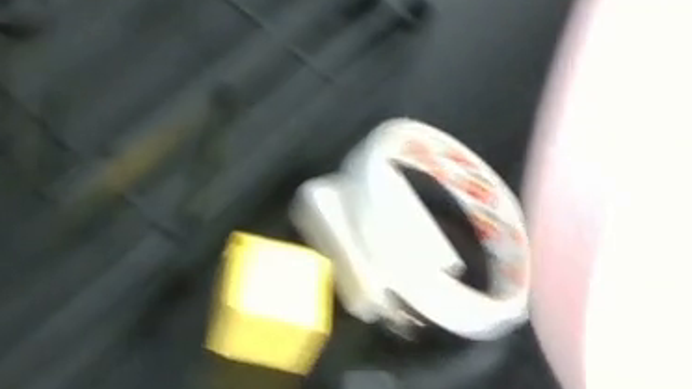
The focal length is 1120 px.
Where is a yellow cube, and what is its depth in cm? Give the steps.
Pixel: (272, 302)
Edge pixels: (260, 367), (287, 242)
Size in pixels = √((287 − 260)² + (367 − 242)²) = 128 px
Real size ≈ 5.5 cm
Depth = focal length × real size ÷ size in pixels = 1120 × 5.5 ÷ 128 = 48.1 cm
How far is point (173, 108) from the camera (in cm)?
56.8
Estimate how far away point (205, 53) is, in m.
0.598
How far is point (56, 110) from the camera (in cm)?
55.1
